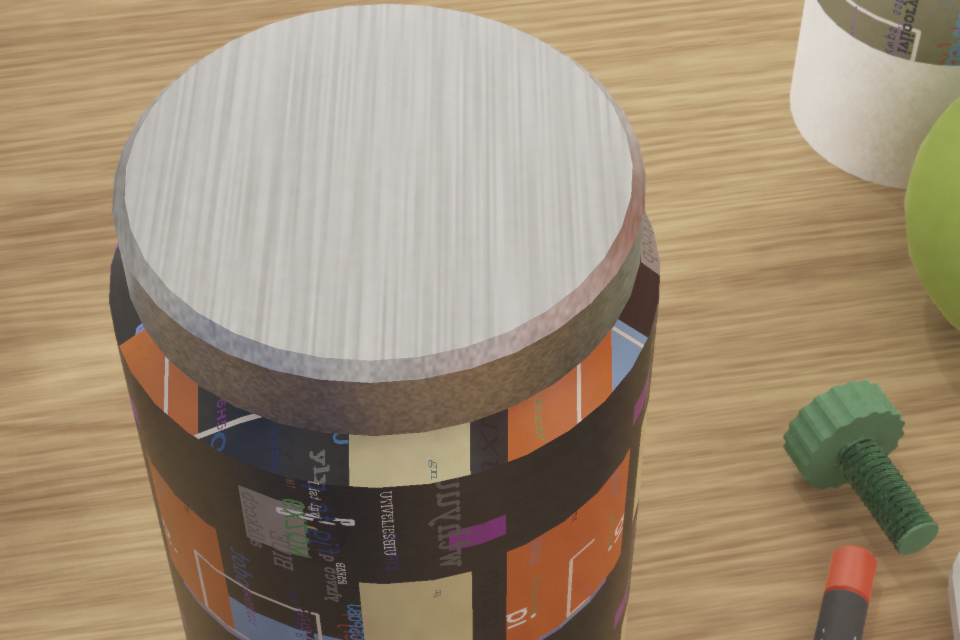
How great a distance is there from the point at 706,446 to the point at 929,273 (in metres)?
0.061

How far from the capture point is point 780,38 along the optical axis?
19.33 inches

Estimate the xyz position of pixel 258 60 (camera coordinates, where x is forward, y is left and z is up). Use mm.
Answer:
(272, 32, 38)

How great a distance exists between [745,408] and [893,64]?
0.088m

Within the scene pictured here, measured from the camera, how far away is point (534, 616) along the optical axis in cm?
28.2

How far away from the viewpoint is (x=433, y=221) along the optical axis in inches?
9.84

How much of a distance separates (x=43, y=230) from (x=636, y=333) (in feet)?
0.739

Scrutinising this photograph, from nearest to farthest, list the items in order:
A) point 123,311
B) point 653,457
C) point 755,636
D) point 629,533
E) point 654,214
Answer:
point 123,311, point 629,533, point 755,636, point 653,457, point 654,214

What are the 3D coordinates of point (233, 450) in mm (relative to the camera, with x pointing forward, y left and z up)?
(249, 33, -18)

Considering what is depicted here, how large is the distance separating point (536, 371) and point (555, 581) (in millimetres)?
48

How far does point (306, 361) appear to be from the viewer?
23.5 centimetres

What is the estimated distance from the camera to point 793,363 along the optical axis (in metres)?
0.417

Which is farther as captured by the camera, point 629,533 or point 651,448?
point 651,448

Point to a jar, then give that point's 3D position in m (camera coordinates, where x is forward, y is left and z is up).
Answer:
[389,332], at (0.237, 0.012, -0.002)

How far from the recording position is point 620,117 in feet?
0.866

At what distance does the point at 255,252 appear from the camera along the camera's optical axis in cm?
24.6

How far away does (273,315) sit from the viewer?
9.41 inches

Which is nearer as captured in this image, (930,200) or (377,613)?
(377,613)
